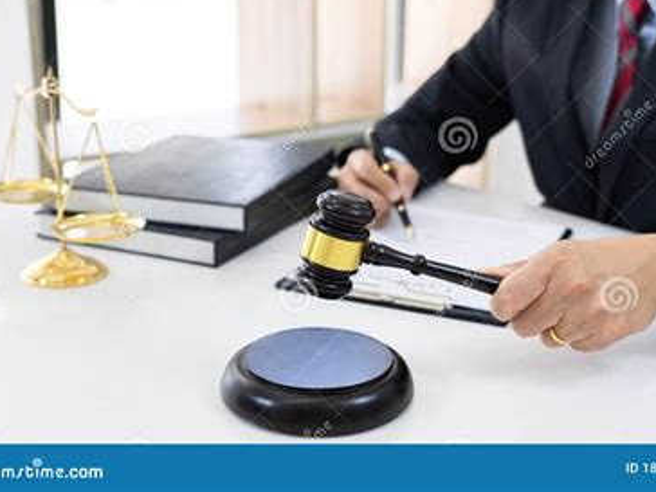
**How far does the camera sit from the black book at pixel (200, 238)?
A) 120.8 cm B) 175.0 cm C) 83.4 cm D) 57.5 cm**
A

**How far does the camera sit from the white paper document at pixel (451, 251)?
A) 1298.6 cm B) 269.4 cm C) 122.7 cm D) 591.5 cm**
C

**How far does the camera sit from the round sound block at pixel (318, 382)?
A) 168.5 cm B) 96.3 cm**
B

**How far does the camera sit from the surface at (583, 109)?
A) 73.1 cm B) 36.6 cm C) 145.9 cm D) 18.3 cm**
C

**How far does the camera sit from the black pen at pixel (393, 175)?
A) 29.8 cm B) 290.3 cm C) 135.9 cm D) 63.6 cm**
C

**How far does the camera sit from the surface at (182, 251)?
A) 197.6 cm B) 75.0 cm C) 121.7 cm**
C

